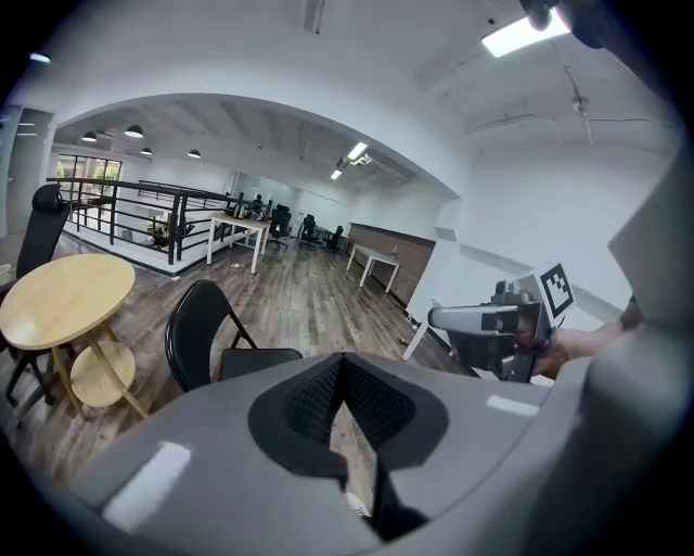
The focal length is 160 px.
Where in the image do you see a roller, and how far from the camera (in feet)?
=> I don't see a roller.
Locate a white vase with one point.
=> I'd need a view that shows the white vase, and this one doesn't.
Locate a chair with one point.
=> (206, 342)
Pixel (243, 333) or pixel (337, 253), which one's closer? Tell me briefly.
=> The closer one is pixel (243, 333).
